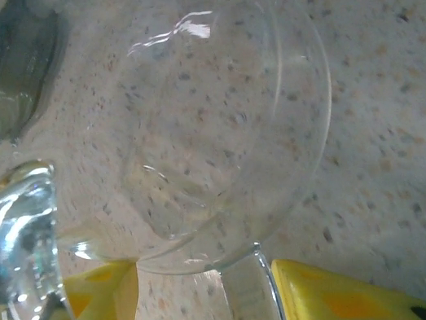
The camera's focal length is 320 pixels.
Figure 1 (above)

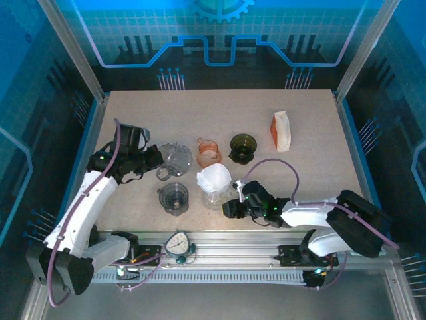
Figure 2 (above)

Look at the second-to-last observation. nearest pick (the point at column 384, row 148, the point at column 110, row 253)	point at column 384, row 148
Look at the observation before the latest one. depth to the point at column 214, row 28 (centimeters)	13.1
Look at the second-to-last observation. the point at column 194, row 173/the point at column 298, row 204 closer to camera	point at column 298, row 204
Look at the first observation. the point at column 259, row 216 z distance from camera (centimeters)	10.9
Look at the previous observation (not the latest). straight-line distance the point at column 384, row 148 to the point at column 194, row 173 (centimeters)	6.6
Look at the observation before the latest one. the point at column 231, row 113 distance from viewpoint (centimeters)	12.0
